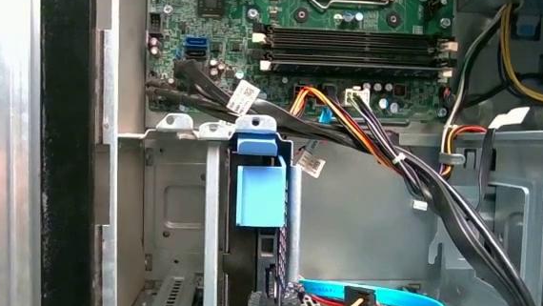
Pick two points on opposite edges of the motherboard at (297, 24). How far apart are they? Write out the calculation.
Actual span ≈ 24.2 cm
Opposite edges: (148, 24), (452, 24)
Span in the image = 452 - 148 = 304 px
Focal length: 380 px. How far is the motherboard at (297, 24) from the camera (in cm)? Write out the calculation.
Depth = focal length · actual span / span in the image = 380 · 24.2 / 304 = 30.2 cm
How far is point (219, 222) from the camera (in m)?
0.167
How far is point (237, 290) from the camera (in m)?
0.168
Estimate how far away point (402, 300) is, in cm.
18.0
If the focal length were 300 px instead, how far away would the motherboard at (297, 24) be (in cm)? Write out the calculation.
Depth = focal length · actual span / span in the image = 300 · 24.2 / 304 = 23.9 cm
